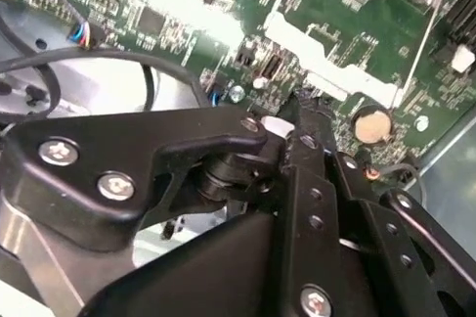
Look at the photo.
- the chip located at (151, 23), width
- 11 mm
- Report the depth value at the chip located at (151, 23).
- 182 mm
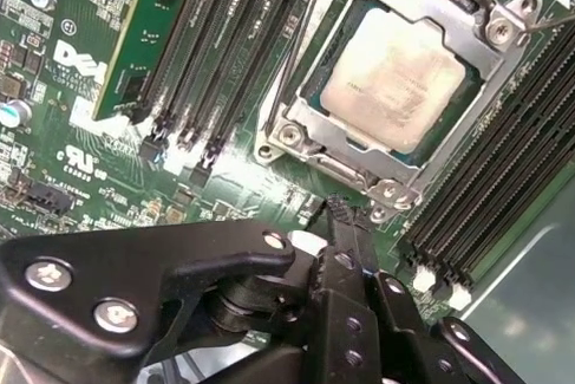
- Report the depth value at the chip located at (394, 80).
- 169 mm
